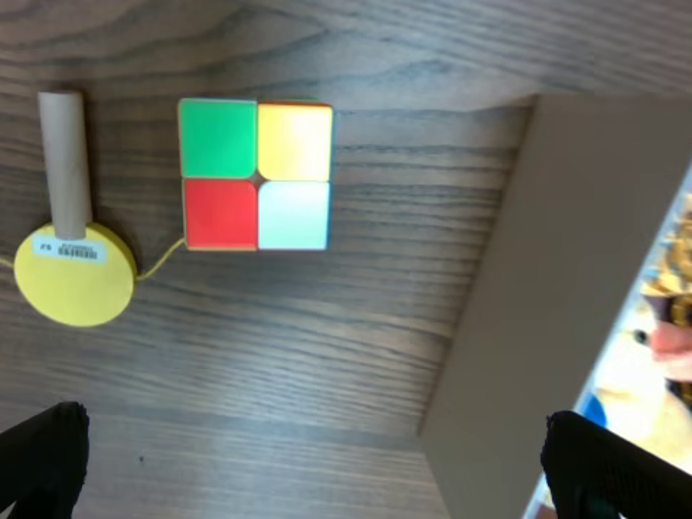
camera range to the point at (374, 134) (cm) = 20.5
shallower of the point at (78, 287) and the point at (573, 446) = point at (573, 446)
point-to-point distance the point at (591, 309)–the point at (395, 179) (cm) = 9.7
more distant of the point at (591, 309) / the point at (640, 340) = point at (640, 340)
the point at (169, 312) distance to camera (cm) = 21.8
